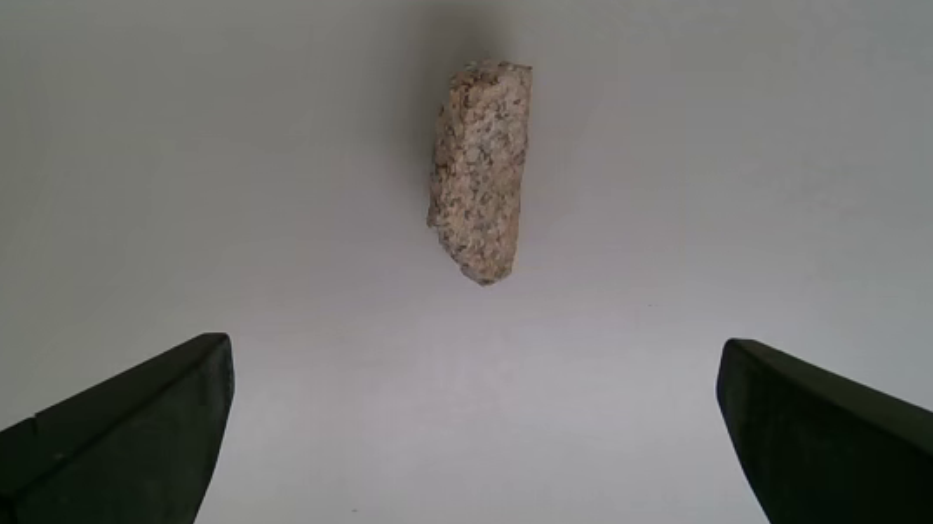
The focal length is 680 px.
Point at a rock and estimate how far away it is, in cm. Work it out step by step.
Location: (483, 120)
Edges: (467, 276), (489, 61)
Size in pixels = sqrt((489 - 467)^2 + (276 - 61)^2) = 216 px
True size ≈ 6.1 cm
Depth = focal length * true size / size in pixels = 680 * 6.1 / 216 = 19.2 cm
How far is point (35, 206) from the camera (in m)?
0.211
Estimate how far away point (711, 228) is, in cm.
22.9
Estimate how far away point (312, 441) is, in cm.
24.2
